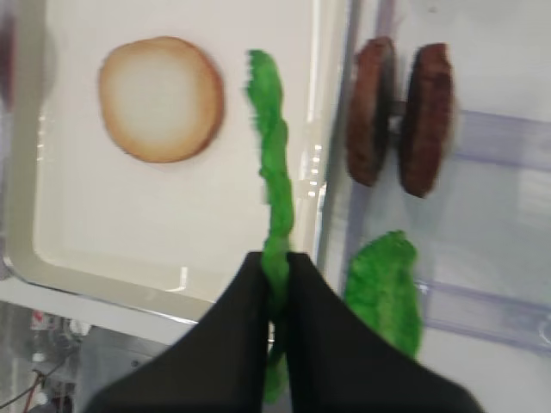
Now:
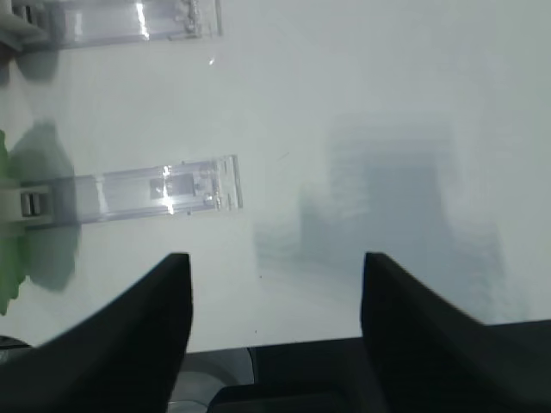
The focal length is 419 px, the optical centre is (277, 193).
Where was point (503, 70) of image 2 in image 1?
out of view
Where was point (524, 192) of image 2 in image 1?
out of view
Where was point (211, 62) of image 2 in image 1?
out of view
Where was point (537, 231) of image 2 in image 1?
out of view
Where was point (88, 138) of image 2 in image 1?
[460, 258]
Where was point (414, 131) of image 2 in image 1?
out of view
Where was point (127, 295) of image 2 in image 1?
on the gripper
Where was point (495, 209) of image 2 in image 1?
out of view
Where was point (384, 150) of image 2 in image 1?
out of view
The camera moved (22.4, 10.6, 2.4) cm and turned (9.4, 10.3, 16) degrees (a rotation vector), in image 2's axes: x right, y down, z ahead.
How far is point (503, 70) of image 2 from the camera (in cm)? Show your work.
Match in image 1: out of view, so can't triangulate
Estimated depth ~ 30.0 cm
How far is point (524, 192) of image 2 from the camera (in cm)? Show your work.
Match in image 1: out of view, so can't triangulate
Estimated depth ~ 29.8 cm
